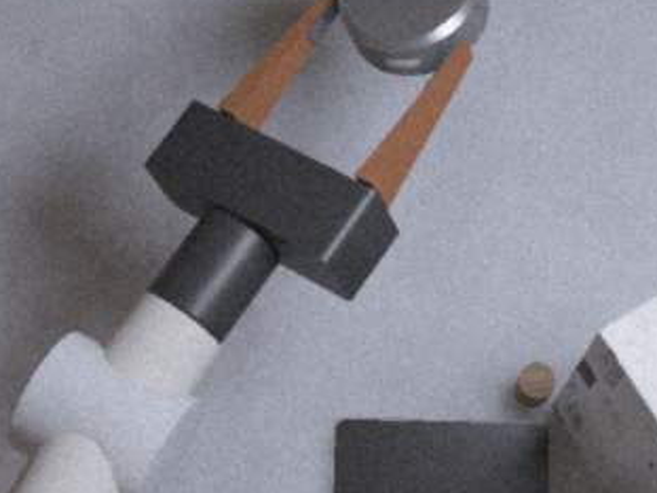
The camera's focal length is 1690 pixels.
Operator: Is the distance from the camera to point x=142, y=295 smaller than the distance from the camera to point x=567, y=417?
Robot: yes
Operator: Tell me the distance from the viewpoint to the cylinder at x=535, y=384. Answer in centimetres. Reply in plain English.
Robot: It's roughly 109.8 centimetres from the lens.
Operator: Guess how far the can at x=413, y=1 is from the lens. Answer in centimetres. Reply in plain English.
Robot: Somewhere near 97.7 centimetres.
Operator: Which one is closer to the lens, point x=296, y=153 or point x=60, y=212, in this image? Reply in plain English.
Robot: Should be point x=296, y=153.
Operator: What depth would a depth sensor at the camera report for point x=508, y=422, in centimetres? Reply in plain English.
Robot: Estimated at 113.2 centimetres.
